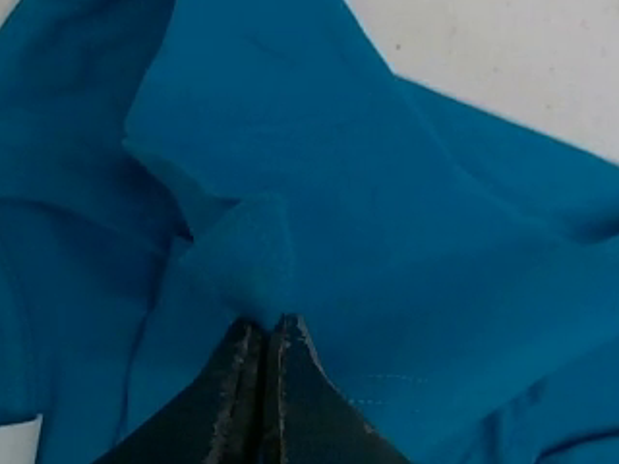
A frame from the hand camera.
[INFO] which nearer the surface at <12, 387> or the surface at <411, 292>: The surface at <12, 387>
[INFO] the surface at <279, 35> distance to camera: 0.246 m
[INFO] distance to the surface at <378, 49> minus distance to the surface at <105, 62>: 0.037 m
[INFO] the surface at <449, 318>–the surface at <412, 377> distance: 0.027 m
[INFO] distance from the surface at <279, 35> to the surface at <411, 292>: 0.106 m
[INFO] the surface at <412, 377> depth estimate: 0.282 m
[INFO] the surface at <12, 387> to the surface at <105, 62> dist: 0.108 m
[INFO] camera range to the surface at <449, 318>: 0.288 m
